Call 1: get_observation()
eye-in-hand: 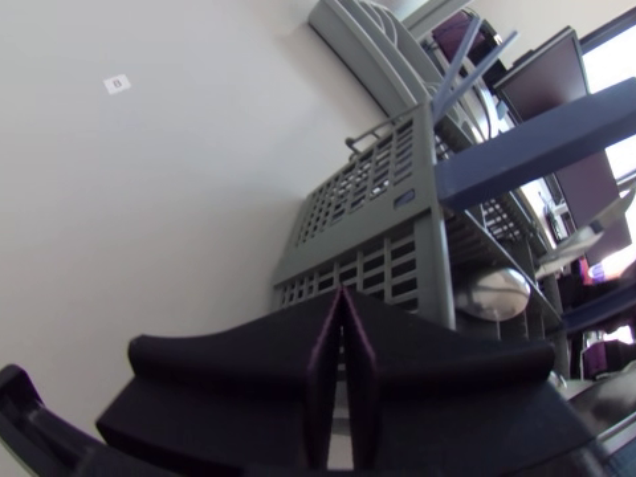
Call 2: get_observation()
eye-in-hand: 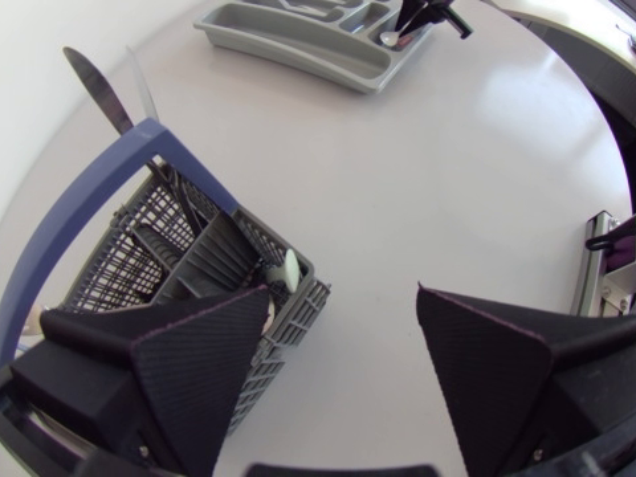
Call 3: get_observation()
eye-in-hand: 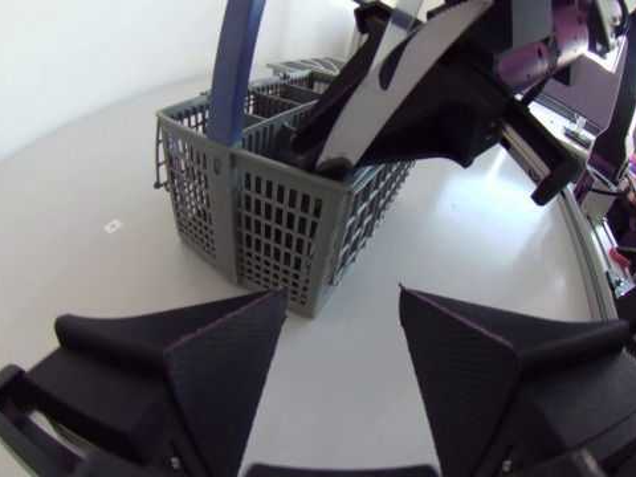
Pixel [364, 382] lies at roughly 7.3 in from the camera.
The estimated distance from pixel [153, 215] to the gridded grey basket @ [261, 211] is 6.6 in.
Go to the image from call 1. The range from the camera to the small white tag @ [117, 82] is 6.0 in.
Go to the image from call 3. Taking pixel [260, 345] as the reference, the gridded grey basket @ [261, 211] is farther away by 3.4 in.
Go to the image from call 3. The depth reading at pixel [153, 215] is 10.7 in.
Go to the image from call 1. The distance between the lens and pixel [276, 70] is 10.3 in.
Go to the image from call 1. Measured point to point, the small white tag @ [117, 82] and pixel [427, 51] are 50.4 in apart.
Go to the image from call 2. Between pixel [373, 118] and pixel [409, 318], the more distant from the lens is pixel [373, 118].
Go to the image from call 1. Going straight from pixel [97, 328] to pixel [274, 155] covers 6.7 in.
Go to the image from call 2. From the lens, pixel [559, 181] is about 12.2 in away.
